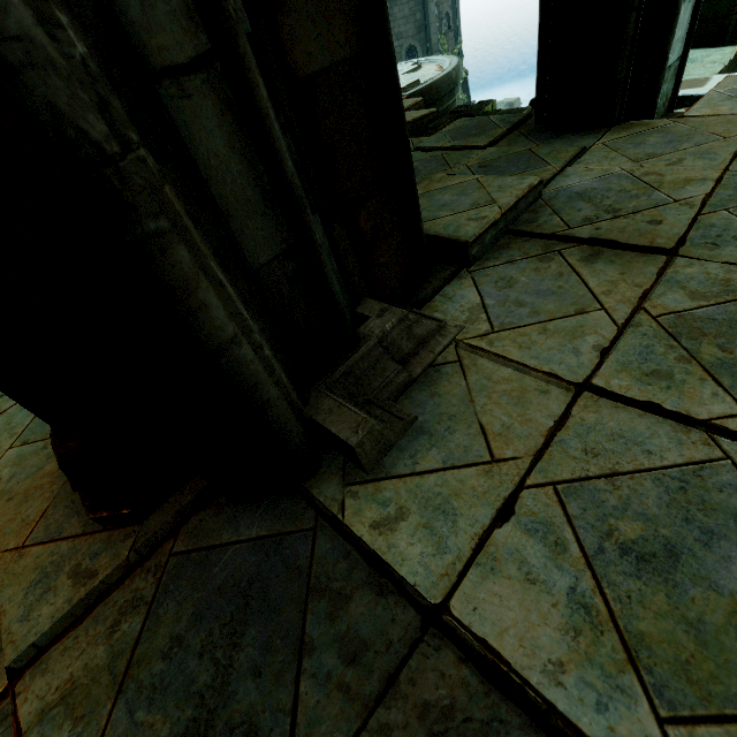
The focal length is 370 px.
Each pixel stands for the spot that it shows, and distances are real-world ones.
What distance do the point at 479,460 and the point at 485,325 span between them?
0.68 meters

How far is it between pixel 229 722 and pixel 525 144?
3.81 m

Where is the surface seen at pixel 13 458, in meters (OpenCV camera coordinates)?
(-1.90, 0.48, 1.97)

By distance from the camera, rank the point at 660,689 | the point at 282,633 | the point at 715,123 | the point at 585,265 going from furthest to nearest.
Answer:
1. the point at 715,123
2. the point at 585,265
3. the point at 282,633
4. the point at 660,689

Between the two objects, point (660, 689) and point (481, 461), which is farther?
point (481, 461)

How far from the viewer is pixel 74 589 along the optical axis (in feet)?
4.23

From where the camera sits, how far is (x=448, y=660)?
897 mm

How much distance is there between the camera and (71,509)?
61.1 inches

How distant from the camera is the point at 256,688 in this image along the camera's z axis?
0.99 metres

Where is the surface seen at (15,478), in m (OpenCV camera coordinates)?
(-1.78, 0.55, 1.85)

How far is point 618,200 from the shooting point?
2.04 metres

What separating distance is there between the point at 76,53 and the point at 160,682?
1.49 metres

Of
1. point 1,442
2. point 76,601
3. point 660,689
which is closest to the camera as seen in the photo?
point 660,689

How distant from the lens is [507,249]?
2041 millimetres

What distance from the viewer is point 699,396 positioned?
1149mm

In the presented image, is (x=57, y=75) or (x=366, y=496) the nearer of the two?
(x=57, y=75)

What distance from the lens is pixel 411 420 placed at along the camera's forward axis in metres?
1.38

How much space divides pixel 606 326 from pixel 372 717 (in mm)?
1494

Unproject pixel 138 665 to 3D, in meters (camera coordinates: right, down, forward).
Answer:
(-0.69, 0.89, 1.10)

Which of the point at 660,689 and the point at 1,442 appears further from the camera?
the point at 1,442

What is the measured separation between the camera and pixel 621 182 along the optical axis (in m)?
2.18

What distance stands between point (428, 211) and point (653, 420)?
1685 millimetres

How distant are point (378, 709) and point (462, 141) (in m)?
3.88
